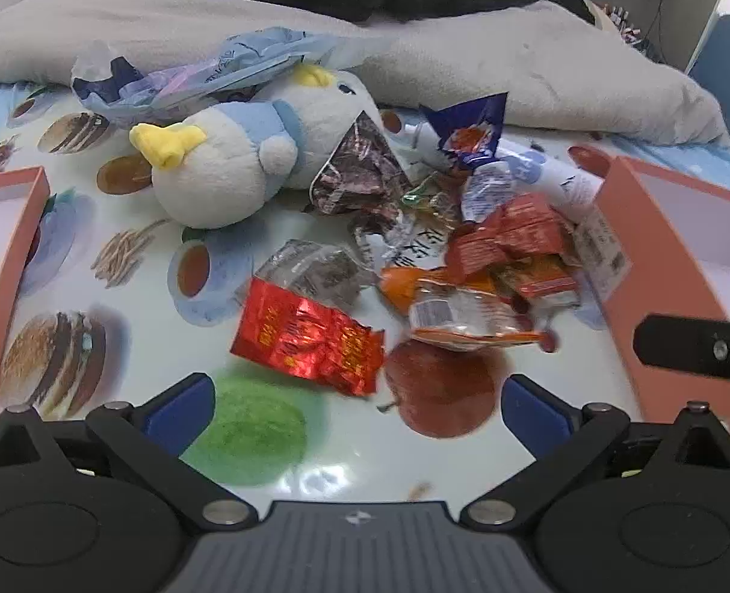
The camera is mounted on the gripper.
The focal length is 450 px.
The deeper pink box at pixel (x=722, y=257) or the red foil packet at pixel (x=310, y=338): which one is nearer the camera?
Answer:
red foil packet
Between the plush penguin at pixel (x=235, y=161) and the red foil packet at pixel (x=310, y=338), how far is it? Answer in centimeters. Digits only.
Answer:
13.8
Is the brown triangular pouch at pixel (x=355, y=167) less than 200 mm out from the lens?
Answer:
Nope
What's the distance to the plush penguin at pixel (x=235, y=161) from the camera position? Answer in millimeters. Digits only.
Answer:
306
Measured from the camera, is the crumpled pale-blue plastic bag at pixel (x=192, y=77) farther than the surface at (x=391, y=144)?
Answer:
Nope
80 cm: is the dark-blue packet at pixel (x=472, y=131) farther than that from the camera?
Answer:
Nope
